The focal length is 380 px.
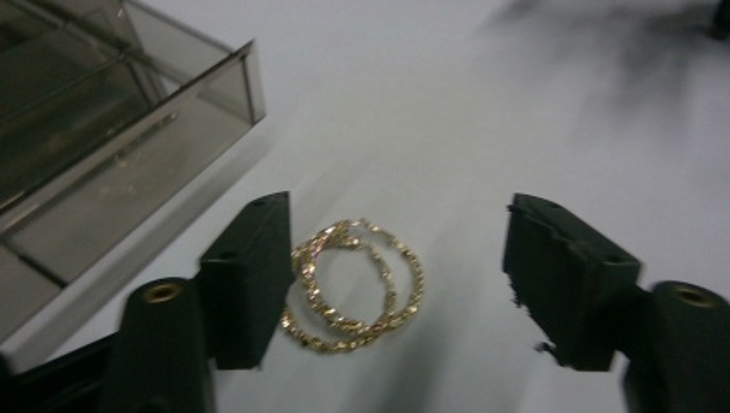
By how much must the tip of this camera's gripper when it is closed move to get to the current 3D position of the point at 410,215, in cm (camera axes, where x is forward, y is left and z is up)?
(4.2, -0.9, 0.4)

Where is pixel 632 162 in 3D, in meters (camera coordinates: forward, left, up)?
(0.182, -0.131, 0.022)

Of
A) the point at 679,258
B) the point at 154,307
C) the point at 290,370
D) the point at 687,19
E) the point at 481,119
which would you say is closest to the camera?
the point at 154,307

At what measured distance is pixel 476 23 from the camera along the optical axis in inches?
9.80

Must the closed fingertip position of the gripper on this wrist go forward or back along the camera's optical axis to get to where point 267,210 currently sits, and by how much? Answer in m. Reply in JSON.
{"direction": "back", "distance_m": 0.026}

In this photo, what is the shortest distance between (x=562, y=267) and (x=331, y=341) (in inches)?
3.04

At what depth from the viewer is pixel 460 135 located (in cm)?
18.5

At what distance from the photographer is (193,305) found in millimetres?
64

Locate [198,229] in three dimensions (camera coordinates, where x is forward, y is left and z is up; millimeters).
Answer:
(145, 65, -9)

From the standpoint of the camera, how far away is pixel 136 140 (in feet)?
0.297

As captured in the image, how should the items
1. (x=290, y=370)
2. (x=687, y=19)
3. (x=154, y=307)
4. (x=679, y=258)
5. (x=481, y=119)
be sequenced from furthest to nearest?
(x=687, y=19) → (x=481, y=119) → (x=679, y=258) → (x=290, y=370) → (x=154, y=307)

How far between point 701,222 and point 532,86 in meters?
0.104

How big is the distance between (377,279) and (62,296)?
109 millimetres

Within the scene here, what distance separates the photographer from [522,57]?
0.228 m

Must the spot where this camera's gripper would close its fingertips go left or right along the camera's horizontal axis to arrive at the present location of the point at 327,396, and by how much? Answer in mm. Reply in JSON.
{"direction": "left", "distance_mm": 21}

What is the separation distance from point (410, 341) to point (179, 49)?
0.123m

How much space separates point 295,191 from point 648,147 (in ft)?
0.586

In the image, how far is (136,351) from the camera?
2.14 inches

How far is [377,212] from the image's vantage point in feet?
0.509

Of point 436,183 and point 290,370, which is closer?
point 290,370

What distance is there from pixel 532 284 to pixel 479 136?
0.113 metres

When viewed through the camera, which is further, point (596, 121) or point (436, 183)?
point (596, 121)

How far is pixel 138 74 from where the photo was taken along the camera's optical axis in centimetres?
15.4

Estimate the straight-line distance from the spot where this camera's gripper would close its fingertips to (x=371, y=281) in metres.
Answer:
0.032

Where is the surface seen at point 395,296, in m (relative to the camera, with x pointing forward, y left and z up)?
(0.133, -0.011, -0.032)

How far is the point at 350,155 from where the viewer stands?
6.80 inches
